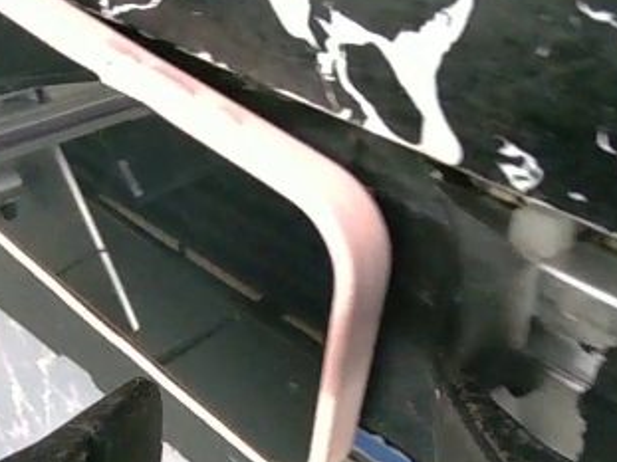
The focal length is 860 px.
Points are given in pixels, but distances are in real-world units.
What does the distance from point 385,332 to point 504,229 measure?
0.04 metres

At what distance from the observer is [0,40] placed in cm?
18.6

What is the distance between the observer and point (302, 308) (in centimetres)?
15.5

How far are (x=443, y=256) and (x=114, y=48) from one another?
0.233ft

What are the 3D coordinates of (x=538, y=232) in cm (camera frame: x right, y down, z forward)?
(3.4, 0.0, 12.7)

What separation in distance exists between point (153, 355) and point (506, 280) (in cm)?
9.5

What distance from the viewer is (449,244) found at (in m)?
0.14

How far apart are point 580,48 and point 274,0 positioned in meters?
0.05

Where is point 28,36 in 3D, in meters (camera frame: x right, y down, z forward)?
(-0.055, -0.038, 0.176)

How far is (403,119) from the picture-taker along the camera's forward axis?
0.13m

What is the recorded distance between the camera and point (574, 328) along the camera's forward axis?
0.423 ft

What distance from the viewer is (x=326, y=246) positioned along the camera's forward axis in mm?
141

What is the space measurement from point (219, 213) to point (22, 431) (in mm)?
245

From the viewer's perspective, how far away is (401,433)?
170 mm

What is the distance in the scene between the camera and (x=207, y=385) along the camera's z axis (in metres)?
0.19

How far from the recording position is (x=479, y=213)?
132 mm

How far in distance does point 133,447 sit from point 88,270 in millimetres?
86

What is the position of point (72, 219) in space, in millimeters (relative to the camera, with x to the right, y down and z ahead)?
(-54, -2, 201)

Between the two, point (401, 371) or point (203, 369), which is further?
point (203, 369)
